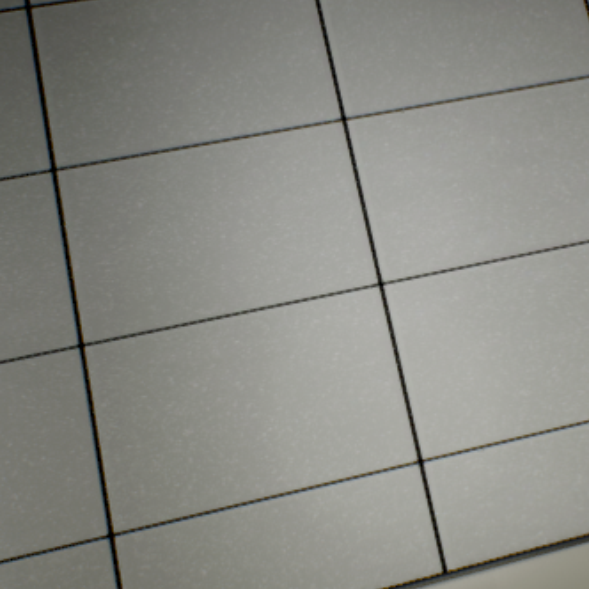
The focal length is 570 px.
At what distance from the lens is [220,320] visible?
1.56 metres

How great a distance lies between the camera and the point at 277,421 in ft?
5.03

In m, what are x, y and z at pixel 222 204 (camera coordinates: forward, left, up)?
(1.59, 0.19, 0.25)

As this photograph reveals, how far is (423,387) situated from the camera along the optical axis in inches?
60.4

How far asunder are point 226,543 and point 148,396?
43 centimetres

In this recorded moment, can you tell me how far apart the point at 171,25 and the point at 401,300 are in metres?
1.03

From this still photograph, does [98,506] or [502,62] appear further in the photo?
[502,62]

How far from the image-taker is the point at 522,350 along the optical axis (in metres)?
1.54

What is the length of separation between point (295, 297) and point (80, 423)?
0.64m

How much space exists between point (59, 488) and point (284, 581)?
621 millimetres

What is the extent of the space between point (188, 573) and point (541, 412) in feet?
3.34

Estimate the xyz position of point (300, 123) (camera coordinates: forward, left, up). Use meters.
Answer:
(1.61, -0.02, 0.49)

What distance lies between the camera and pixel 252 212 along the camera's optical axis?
1586mm

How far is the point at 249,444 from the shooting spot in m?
1.53

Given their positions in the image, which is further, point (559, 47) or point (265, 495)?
point (559, 47)

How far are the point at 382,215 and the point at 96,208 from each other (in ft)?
2.58

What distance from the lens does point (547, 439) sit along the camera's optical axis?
4.98ft

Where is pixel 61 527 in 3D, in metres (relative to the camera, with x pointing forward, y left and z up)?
(1.52, 0.58, -0.58)

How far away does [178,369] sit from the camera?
1.55 meters

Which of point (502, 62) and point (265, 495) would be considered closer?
point (265, 495)

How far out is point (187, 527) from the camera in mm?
1511
